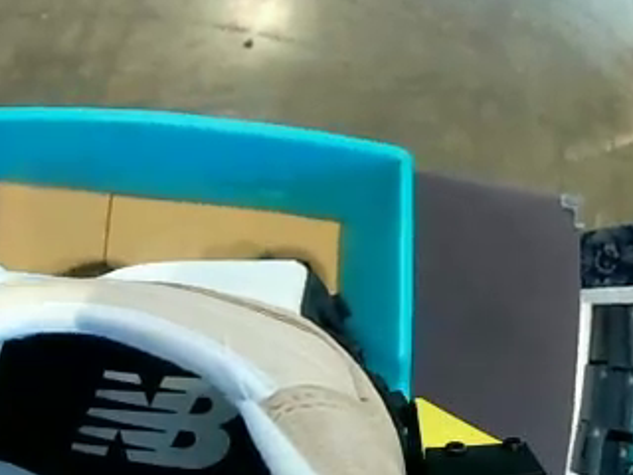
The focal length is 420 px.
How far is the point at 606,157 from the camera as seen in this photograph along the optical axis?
5.114ft

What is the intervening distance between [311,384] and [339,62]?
4.486 ft

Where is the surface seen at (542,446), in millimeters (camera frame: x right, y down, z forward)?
(267, 258, 407)

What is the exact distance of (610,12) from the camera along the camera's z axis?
179.6cm

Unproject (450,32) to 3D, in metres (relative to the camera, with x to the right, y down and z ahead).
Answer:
(0.492, -0.810, 1.431)

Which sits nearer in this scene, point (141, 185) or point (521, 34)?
point (141, 185)

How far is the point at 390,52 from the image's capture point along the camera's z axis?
1351mm

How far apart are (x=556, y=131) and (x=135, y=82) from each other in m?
1.596

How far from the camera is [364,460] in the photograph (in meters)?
0.067

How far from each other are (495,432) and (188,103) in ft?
3.738

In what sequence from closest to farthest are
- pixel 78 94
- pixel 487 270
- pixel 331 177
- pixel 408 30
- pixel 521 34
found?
1. pixel 331 177
2. pixel 487 270
3. pixel 78 94
4. pixel 408 30
5. pixel 521 34

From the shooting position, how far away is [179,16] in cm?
119.1

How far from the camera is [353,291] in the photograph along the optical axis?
33.0 cm

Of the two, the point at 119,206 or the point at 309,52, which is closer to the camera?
the point at 119,206

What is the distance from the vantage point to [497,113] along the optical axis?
4.673 ft

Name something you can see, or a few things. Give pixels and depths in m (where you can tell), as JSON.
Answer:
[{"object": "sneaker", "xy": [105, 414]}, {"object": "shoebox", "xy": [153, 149], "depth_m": 0.254}]

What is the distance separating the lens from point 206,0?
122.1 centimetres

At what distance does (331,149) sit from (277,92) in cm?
106.6
